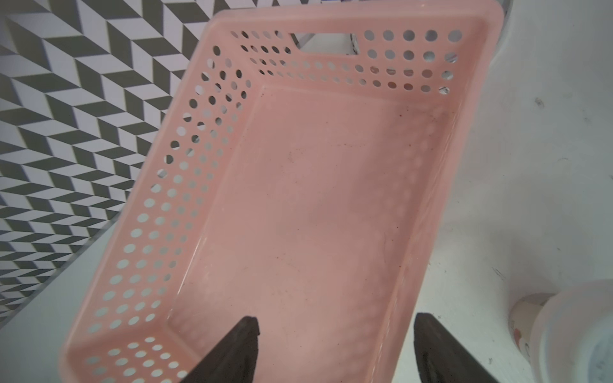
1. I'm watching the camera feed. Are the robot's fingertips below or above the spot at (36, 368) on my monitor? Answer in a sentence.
In the picture, the robot's fingertips are above the spot at (36, 368).
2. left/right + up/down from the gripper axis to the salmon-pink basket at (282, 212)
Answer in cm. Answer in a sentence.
Aligning the claw with the salmon-pink basket at (282, 212) in the end effector's frame takes 4.8 centimeters to the left and 2.8 centimeters down.
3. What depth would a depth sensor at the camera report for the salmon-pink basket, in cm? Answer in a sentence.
Relative to the camera, the salmon-pink basket sits at a depth of 23.4 centimeters.
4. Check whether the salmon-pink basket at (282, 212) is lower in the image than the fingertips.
No.
